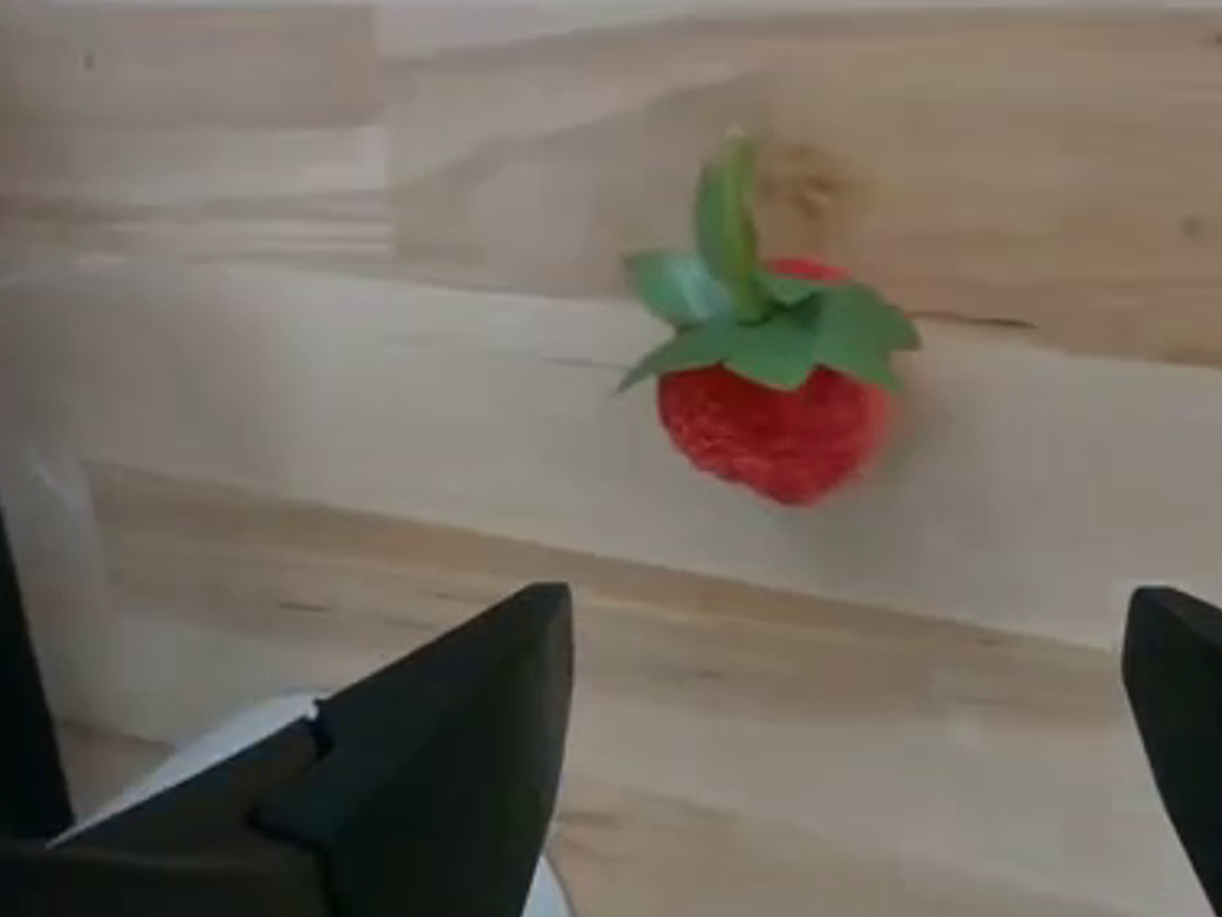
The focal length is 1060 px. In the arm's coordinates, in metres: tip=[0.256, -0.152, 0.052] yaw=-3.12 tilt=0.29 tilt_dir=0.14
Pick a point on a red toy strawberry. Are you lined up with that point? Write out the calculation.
Red toy strawberry: pixel (771, 365)
Going straight down, the gripper lands at: (936, 426)
Gap right in the image ≈ -0.020 m
Gap up in the image ≈ 0.015 m
Image right, in the arm's axes = (cos(yaw), sin(yaw)) = (cos(-3.12), sin(-3.12)) = (-1.000, -0.022)
Image up, in the arm's axes = (-sin(yaw), cos(yaw)) = (0.022, -1.000)
Move = gap right * image right + gap up * image up = -0.020 * (-1.000, -0.022) + 0.015 * (0.022, -1.000) = (0.020, -0.015) m
New position = tip + move = (0.256, -0.152) + (0.020, -0.015) = (0.276, -0.167) m
Length of the move = sqrt(0.020^2 + (-0.015)^2) = 0.025 m
Lined up (within 0.02 m)? 0.025 >= 0.02, so no
